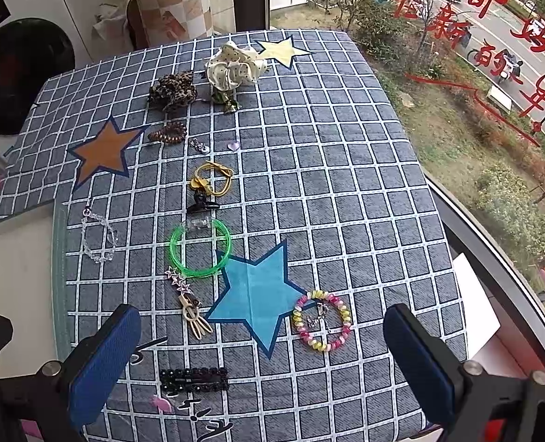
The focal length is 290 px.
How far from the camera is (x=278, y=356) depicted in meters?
0.295

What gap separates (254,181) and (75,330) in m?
0.321

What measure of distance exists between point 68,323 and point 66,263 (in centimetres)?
8.7

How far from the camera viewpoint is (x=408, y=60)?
586 millimetres

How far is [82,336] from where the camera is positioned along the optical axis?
0.954ft

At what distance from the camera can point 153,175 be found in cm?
38.7

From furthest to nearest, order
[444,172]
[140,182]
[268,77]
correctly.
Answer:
[444,172] > [268,77] > [140,182]

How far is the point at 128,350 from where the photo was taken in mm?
91

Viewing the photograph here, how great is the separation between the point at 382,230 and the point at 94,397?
0.359m

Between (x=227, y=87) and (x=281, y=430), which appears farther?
(x=227, y=87)

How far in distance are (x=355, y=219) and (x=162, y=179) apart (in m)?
0.272

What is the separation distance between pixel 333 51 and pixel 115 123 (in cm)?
45.7

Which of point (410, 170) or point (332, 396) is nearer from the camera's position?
point (332, 396)

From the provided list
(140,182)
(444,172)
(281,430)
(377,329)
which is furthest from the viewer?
(444,172)

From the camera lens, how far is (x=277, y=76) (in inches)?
18.90

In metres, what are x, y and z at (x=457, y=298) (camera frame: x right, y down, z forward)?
(0.251, 0.103, 0.319)

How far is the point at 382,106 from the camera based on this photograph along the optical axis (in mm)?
451

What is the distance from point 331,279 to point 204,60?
1.553 ft

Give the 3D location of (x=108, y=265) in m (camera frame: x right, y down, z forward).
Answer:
(-0.215, 0.059, 0.332)

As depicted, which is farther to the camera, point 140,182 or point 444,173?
point 444,173

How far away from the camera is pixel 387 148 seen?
0.415 meters

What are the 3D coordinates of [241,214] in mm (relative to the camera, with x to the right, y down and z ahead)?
(-39, -9, 365)

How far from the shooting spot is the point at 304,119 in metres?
0.435
